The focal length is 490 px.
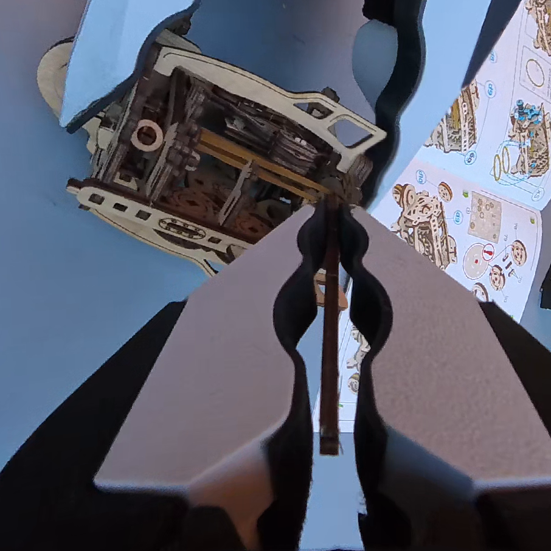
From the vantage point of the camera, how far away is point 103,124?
0.480 feet

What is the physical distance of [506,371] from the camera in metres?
0.08

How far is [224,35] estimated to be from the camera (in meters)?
0.20

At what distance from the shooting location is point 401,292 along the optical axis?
96 millimetres

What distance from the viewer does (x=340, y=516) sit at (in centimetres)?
27.2

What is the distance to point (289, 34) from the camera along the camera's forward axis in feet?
0.70

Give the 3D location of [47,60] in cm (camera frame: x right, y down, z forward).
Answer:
(-7.2, -7.0, 16.7)

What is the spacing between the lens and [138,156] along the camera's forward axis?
0.15m

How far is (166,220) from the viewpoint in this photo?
140 mm

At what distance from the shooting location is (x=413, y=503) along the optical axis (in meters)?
0.07
